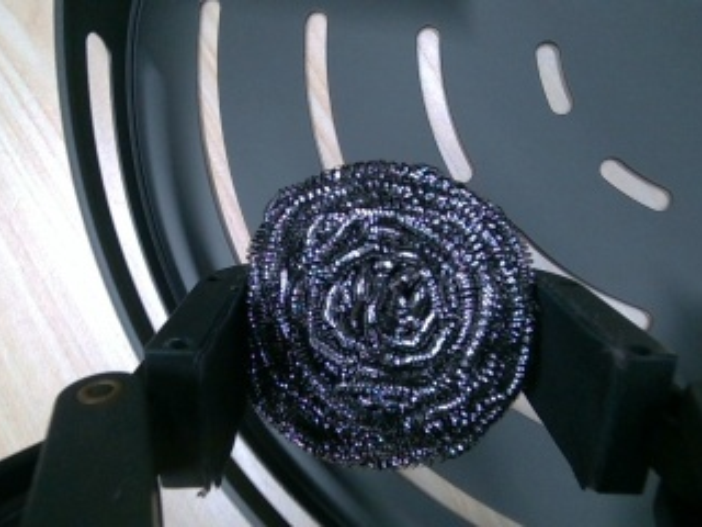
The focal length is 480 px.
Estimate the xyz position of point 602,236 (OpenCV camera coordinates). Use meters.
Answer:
(0.084, -0.009, 0.162)

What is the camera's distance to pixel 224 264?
169mm

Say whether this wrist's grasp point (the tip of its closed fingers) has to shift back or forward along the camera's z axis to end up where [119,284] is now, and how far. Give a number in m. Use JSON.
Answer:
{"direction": "forward", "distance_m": 0.029}

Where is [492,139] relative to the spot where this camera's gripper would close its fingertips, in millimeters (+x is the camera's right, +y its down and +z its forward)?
(43, -49, 53)

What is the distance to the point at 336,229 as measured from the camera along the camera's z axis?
75 millimetres

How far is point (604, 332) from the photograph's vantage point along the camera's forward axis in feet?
0.224

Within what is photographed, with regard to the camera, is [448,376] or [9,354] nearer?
[448,376]

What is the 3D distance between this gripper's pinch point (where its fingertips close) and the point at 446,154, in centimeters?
7.5

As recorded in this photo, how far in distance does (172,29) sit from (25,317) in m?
0.121

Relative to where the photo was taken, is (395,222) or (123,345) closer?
(395,222)

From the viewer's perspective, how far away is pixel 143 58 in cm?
17.4

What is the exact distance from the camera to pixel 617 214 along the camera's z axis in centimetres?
16.1

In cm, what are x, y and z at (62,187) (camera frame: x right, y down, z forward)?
(-10.9, -2.9, 17.6)

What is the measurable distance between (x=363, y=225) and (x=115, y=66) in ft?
0.465

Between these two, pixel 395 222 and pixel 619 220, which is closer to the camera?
pixel 395 222

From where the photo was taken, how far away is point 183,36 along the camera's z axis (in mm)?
173

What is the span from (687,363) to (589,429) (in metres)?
0.116

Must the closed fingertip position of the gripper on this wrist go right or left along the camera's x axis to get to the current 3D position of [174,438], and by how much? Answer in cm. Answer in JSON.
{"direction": "left", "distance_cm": 3.0}

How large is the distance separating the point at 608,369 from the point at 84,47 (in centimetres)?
16.6

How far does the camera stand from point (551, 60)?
0.543 feet

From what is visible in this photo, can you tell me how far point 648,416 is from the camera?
0.213ft

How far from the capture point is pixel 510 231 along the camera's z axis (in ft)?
0.257

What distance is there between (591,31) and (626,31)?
11 millimetres

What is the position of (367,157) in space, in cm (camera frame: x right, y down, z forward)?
(0.6, -3.7, 16.8)
